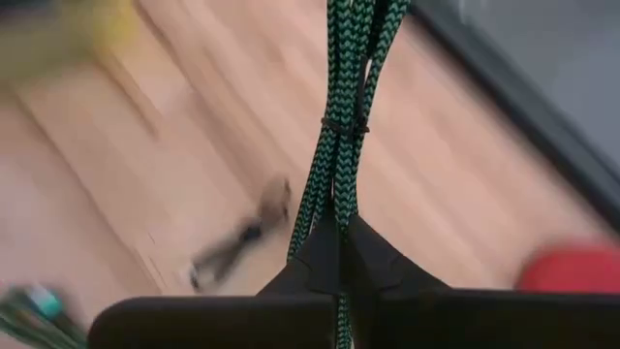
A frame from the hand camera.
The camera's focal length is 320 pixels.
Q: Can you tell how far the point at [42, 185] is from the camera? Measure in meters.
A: 0.284
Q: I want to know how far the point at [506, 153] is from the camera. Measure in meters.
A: 0.349
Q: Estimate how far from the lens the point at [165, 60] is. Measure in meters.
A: 0.332
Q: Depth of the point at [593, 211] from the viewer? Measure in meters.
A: 0.340
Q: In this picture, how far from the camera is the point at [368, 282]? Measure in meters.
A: 0.069
